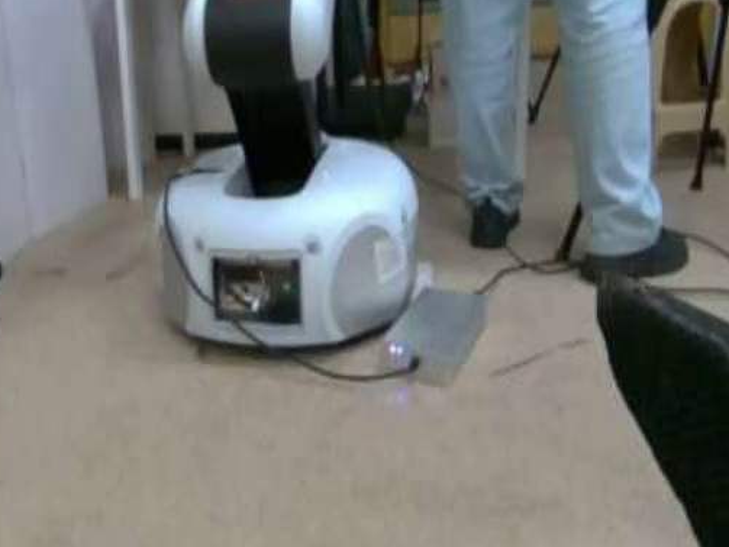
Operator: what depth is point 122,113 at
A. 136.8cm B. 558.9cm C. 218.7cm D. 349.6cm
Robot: C. 218.7cm
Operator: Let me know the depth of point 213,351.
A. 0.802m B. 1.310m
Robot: B. 1.310m
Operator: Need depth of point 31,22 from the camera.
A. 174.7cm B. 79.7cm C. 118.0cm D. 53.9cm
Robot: A. 174.7cm
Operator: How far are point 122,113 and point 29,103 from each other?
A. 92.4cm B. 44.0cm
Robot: B. 44.0cm
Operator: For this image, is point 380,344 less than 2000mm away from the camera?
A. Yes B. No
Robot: A. Yes
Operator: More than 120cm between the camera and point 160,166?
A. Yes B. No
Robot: A. Yes
